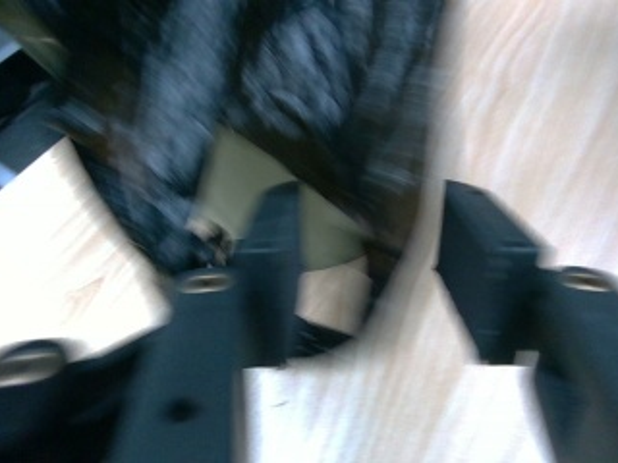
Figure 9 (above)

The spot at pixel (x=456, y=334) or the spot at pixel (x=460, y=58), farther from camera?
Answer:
The spot at pixel (x=460, y=58)
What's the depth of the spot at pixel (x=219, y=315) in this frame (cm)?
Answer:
6.9 cm
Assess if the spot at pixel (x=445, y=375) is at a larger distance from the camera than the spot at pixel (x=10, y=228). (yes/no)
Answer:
No
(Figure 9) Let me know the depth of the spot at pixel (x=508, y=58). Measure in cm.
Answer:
33.4 cm
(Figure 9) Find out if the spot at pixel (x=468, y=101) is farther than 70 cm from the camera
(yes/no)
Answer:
No
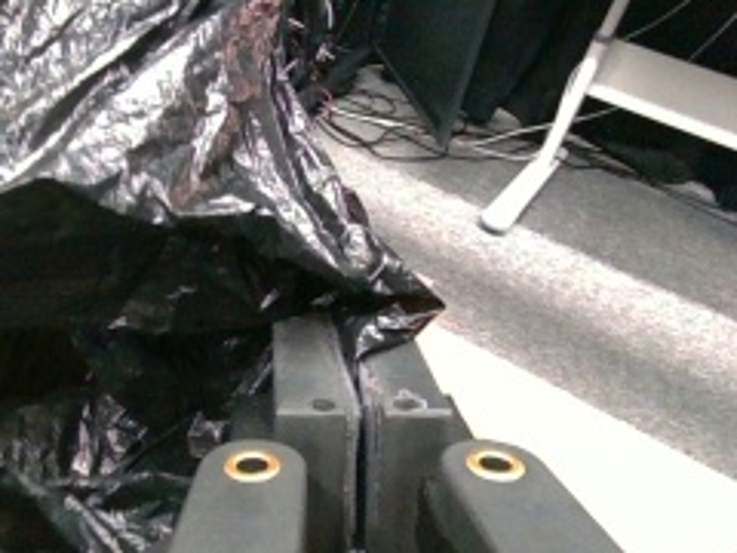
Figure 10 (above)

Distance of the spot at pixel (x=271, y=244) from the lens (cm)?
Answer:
9.3 cm
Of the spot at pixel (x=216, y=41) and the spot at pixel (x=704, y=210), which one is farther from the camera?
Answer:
The spot at pixel (x=704, y=210)
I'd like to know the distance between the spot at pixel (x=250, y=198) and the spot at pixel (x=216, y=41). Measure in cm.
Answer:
2.3 cm
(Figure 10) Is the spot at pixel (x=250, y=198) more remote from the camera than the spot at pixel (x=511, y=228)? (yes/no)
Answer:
No
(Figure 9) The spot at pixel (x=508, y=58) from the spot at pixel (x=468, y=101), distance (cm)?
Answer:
6.2 cm
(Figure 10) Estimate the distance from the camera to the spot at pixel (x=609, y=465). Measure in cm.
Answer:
39.2 cm
